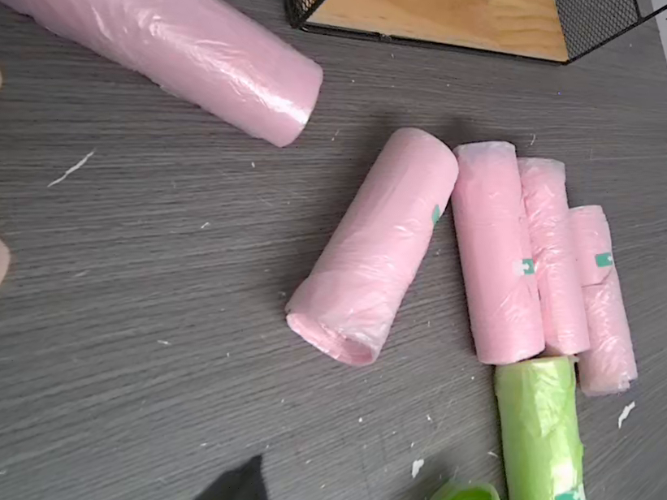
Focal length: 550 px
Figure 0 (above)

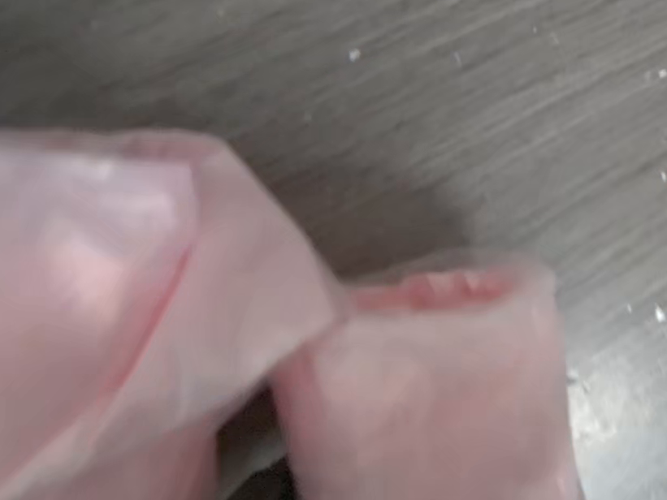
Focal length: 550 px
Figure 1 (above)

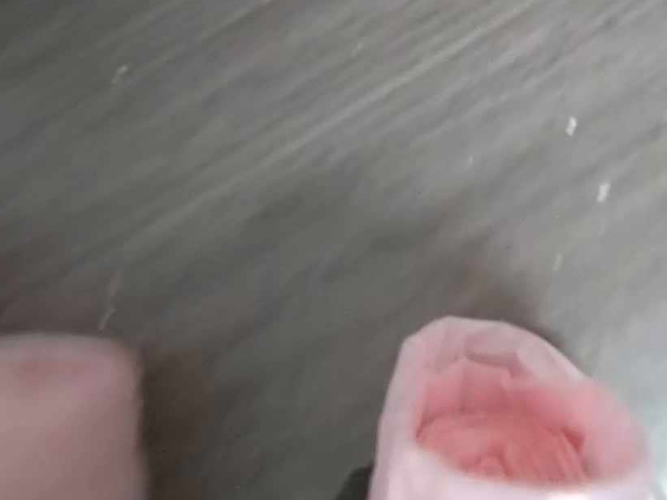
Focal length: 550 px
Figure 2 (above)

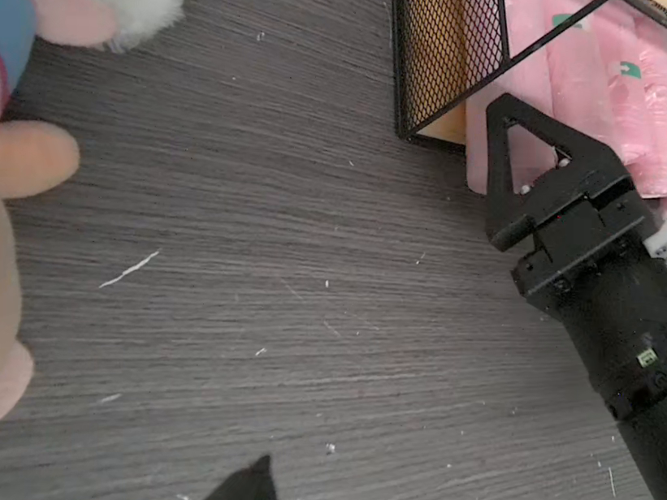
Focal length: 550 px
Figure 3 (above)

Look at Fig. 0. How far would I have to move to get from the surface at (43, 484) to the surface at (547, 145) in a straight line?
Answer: Approximately 41.3 centimetres
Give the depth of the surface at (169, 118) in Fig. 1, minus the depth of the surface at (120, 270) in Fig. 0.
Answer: -17.5 centimetres
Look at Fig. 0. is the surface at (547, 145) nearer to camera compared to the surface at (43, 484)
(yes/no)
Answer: No
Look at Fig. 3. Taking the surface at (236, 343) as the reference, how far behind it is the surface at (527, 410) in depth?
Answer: Approximately 6.6 centimetres
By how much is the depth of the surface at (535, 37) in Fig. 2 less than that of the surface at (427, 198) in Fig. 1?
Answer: 2.1 centimetres
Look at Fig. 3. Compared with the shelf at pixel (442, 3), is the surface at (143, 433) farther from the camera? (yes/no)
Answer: No
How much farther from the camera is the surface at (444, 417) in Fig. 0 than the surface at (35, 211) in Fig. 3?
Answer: 13.1 centimetres
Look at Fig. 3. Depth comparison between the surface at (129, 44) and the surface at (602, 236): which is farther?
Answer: The surface at (129, 44)
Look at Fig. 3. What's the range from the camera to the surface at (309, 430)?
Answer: Approximately 26.7 centimetres
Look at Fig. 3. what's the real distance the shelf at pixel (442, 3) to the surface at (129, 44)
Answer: Approximately 18.7 centimetres
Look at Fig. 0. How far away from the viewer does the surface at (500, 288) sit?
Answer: Approximately 35.9 centimetres
